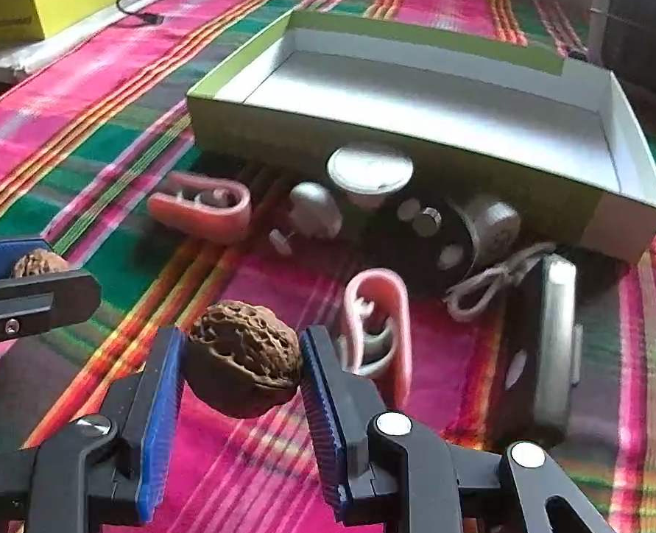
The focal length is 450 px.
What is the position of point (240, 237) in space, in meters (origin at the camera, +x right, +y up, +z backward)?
(-0.037, 0.012, -0.191)

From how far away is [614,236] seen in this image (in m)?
0.18

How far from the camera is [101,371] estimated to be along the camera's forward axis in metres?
0.15

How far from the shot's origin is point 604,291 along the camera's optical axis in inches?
7.05

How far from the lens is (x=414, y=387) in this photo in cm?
15.1

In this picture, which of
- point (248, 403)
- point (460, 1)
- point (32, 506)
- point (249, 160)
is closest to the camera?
point (32, 506)

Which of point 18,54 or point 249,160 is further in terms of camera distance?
point 18,54

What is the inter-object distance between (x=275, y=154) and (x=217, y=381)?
140 mm

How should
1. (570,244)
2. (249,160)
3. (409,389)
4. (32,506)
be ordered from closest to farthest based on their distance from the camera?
(32,506)
(409,389)
(570,244)
(249,160)

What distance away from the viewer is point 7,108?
283 millimetres

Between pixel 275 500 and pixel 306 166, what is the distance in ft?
0.49

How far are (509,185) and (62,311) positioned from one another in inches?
7.11

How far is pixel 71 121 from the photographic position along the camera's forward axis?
0.27 meters

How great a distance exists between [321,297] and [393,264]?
0.101 ft

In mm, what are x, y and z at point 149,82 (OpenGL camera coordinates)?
(-129, 137, -298)

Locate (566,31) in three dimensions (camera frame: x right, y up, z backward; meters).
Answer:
(0.282, 0.247, -0.408)

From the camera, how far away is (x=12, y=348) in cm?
15.0

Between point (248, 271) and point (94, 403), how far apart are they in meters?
0.08

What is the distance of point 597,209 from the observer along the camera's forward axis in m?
0.17

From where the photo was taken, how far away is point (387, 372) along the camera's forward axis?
5.77 inches

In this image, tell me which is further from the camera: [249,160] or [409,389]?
[249,160]

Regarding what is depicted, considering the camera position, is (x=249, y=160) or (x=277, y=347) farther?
(x=249, y=160)

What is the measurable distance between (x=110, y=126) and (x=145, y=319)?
0.16 metres
